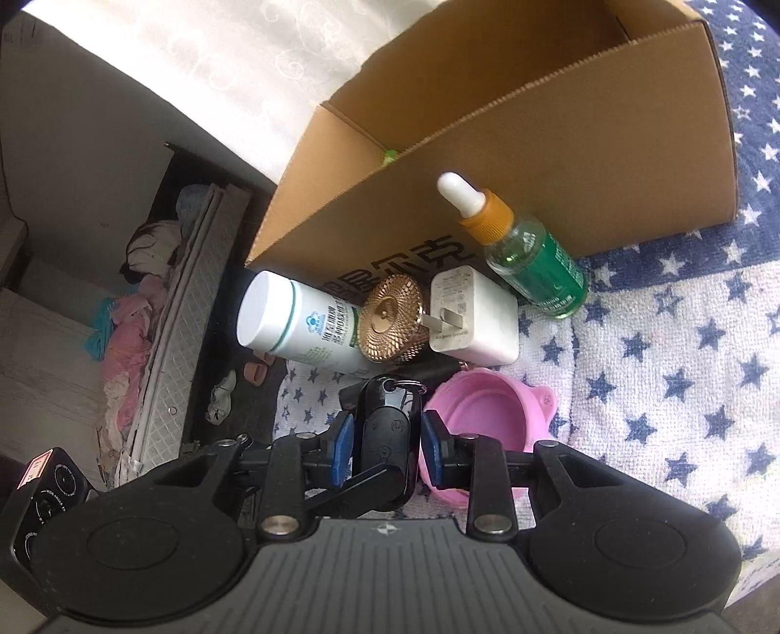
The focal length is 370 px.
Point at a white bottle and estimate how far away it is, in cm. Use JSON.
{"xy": [298, 325], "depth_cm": 20.7}
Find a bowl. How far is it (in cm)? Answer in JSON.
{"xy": [483, 405], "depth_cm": 18.2}
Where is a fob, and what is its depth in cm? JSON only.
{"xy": [388, 434], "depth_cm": 13.5}
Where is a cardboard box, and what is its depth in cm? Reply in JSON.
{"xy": [561, 161], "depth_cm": 11.4}
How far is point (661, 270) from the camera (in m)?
0.134
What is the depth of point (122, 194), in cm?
200.4
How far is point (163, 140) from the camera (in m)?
1.632
